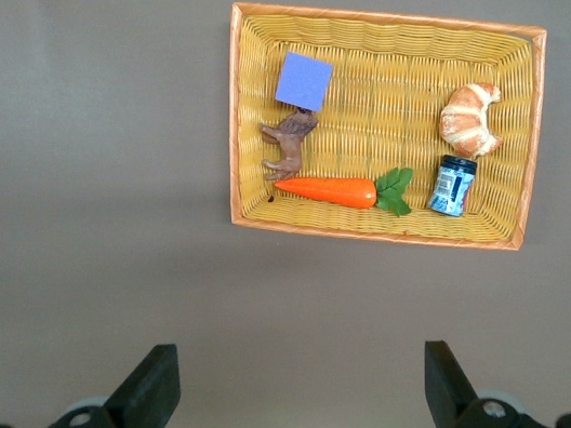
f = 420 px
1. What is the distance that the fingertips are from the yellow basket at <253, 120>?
Distance is 447 mm.
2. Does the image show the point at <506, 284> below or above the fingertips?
In the image, the point at <506, 284> is above the fingertips.
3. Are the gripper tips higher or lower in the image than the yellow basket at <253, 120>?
The gripper tips are lower in the image.
